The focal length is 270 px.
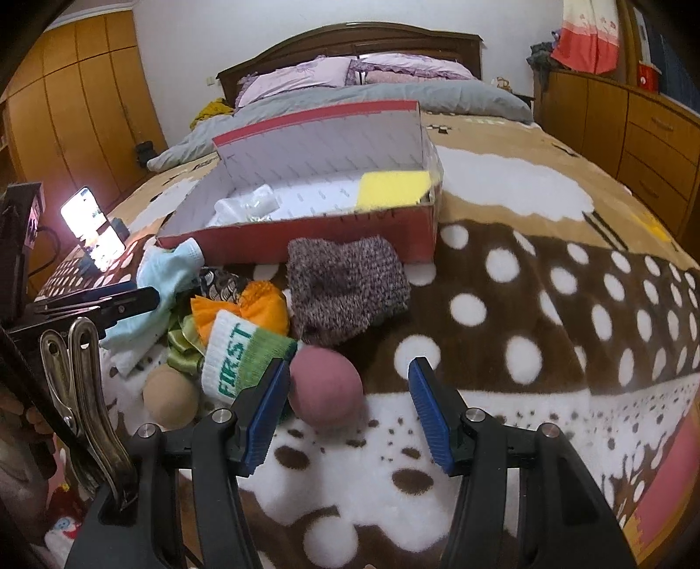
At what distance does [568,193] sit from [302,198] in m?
0.354

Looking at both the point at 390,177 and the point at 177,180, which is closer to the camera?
the point at 390,177

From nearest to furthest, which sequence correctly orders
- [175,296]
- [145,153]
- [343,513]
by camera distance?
[343,513] < [175,296] < [145,153]

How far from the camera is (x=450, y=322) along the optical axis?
159 mm

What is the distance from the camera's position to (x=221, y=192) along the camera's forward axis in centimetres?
33.0

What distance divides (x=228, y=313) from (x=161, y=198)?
622mm

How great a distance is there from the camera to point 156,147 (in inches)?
74.49

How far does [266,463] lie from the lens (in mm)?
120

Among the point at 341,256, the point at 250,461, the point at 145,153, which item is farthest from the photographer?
the point at 145,153

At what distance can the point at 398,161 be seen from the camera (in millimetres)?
294

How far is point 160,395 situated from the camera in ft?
0.395

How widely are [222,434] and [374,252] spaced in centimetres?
12.6

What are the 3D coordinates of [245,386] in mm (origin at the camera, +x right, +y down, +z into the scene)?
(-55, 48, 128)

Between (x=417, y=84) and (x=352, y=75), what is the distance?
2.237 feet

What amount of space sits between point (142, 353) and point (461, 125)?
30.64 inches

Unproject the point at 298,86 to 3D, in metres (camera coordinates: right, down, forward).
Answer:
(-0.286, -1.142, 1.139)

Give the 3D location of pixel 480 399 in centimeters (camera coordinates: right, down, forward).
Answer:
(6.8, 5.5, 12.2)

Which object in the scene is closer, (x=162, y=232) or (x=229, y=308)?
(x=229, y=308)

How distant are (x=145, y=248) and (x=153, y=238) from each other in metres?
0.021

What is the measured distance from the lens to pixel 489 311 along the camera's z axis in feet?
0.516

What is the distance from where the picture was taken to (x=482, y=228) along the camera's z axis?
21.0 centimetres

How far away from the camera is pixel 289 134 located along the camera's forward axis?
0.283 metres

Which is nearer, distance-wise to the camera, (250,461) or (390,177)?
(250,461)
